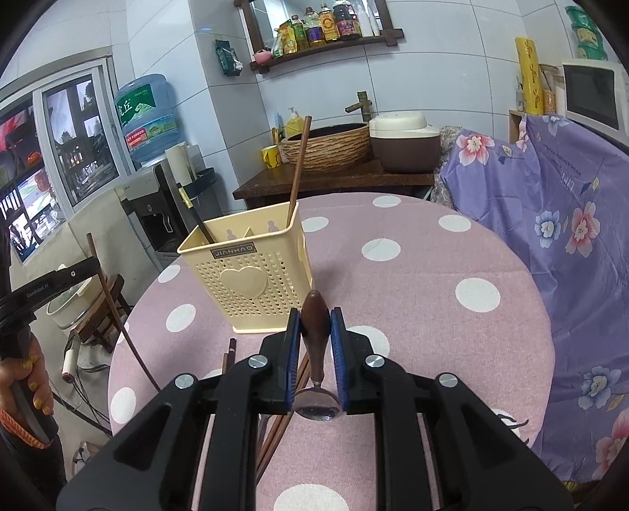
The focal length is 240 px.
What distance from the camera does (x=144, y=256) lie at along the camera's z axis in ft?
3.354

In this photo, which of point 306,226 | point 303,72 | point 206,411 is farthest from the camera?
point 303,72

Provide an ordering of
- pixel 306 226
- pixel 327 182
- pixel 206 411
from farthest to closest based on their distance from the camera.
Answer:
1. pixel 327 182
2. pixel 306 226
3. pixel 206 411

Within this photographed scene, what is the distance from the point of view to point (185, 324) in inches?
14.61

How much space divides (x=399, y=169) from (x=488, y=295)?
21.49 inches

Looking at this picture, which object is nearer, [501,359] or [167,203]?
[501,359]

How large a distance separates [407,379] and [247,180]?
1.136 m

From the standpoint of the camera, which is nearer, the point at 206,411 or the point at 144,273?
the point at 206,411

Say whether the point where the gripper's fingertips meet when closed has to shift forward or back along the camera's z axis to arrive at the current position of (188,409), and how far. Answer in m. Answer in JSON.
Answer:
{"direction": "back", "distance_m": 0.077}

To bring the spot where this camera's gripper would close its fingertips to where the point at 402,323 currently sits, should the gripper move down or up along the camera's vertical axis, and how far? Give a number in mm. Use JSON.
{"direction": "down", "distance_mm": 53}

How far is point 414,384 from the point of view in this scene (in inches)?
2.50

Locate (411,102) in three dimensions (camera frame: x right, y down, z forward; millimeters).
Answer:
(456, -716, 919)

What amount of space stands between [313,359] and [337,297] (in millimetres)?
239

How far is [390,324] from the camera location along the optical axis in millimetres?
292

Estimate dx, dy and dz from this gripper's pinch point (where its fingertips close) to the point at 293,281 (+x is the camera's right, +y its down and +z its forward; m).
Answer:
(-0.025, -0.006, 0.135)

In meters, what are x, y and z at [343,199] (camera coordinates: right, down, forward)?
(0.077, -0.148, 0.640)

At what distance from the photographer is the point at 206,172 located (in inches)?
36.97

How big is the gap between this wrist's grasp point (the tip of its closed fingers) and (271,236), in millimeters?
119

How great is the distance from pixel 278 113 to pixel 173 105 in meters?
0.566

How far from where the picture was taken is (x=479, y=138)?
1.855ft

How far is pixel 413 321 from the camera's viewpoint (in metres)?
0.285

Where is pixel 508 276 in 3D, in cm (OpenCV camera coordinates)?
(30.4, 3.6, 28.9)

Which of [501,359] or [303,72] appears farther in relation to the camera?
[303,72]

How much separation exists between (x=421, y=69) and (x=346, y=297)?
1.111m

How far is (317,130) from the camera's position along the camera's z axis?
3.427 feet

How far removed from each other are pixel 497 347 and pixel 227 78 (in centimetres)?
127.9

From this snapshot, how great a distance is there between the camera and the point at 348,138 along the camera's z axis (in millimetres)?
770
